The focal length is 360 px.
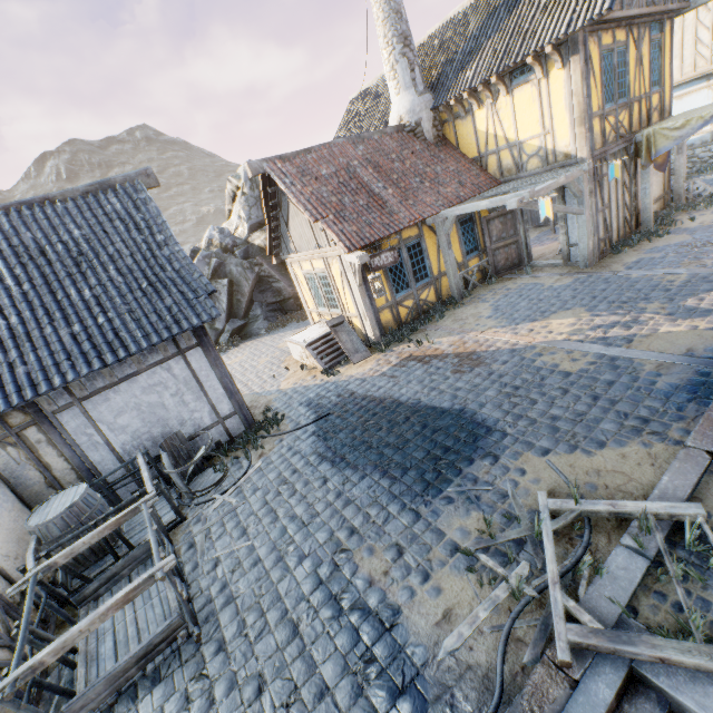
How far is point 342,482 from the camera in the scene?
5.99 metres

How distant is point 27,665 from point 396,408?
601 centimetres

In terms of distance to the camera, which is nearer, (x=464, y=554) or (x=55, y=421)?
(x=464, y=554)

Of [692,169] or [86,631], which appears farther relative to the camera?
[692,169]

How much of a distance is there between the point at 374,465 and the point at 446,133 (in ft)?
39.6

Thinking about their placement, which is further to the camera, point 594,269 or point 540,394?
point 594,269

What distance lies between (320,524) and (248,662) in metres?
1.78

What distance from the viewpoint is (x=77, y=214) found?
23.4 ft

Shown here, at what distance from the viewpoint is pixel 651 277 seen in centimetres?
891

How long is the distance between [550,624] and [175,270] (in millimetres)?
7839

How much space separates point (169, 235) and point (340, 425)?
531cm

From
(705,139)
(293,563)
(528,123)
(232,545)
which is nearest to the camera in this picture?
(293,563)

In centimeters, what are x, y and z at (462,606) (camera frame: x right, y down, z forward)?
(112, 262, 374)

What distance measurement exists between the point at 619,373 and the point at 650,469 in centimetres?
225

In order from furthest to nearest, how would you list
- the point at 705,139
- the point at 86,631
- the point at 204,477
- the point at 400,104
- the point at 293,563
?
1. the point at 705,139
2. the point at 400,104
3. the point at 204,477
4. the point at 293,563
5. the point at 86,631

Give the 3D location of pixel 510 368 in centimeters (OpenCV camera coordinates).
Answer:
(320, 24, 739)

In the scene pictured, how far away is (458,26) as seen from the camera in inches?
498

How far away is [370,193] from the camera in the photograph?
10.5m

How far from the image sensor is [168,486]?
7328 mm

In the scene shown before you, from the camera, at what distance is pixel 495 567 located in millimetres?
3920

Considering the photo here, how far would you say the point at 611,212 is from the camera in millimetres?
10906

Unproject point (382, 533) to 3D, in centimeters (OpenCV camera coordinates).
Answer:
(36, 240, 486)

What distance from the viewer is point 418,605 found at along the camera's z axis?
3.89 metres
